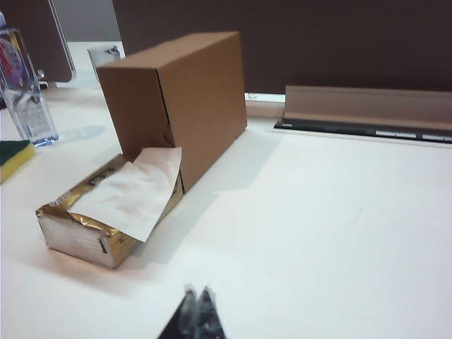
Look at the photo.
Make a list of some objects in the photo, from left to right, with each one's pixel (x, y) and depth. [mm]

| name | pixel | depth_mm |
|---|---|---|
| yellow green sponge | [13, 154] | 535 |
| clear plastic bottle | [21, 92] | 560 |
| black monitor | [37, 21] | 840 |
| brown cardboard box | [186, 92] | 411 |
| black monitor | [407, 44] | 575 |

